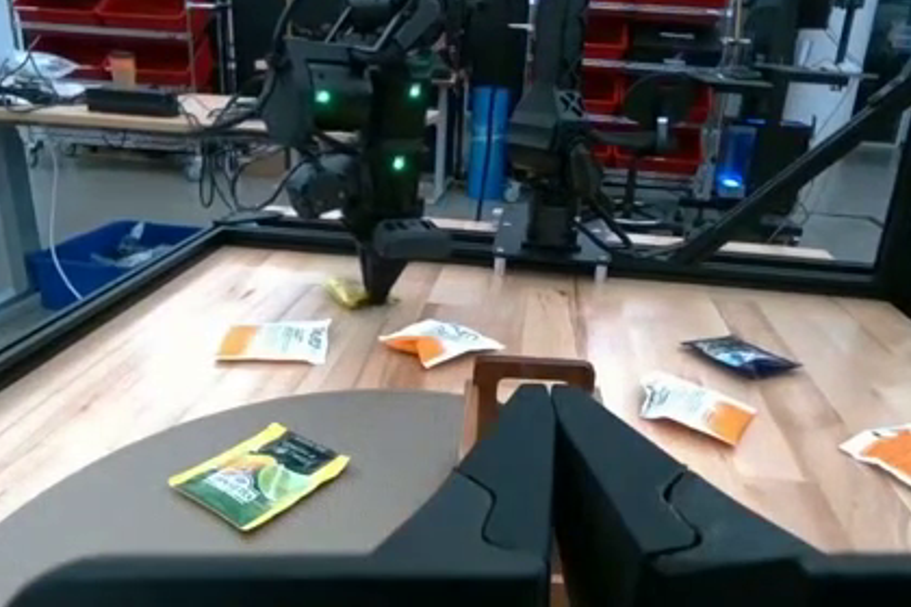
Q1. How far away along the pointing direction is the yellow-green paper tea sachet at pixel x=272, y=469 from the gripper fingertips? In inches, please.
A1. 9.6

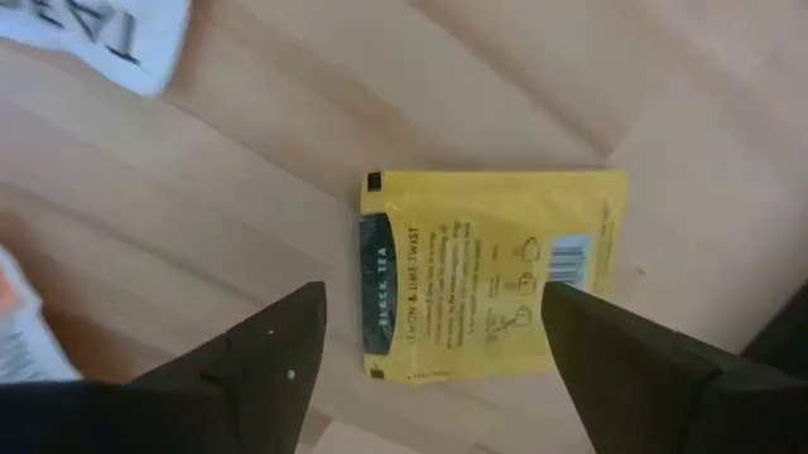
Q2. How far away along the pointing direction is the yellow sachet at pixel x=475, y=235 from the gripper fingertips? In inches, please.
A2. 0.5

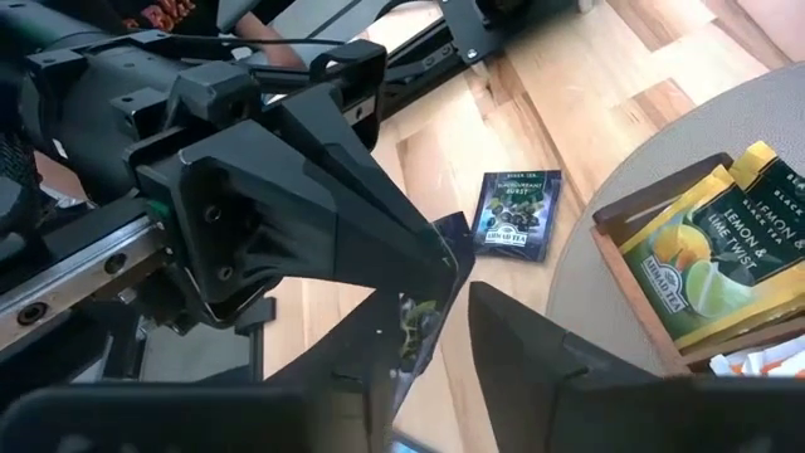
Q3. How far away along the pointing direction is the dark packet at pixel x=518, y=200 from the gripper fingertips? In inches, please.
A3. 8.4

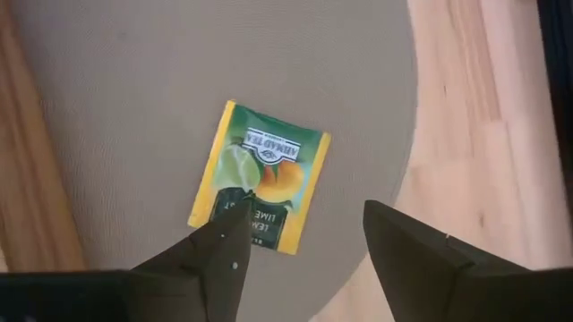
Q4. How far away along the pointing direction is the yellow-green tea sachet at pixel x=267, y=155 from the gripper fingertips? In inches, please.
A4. 2.7

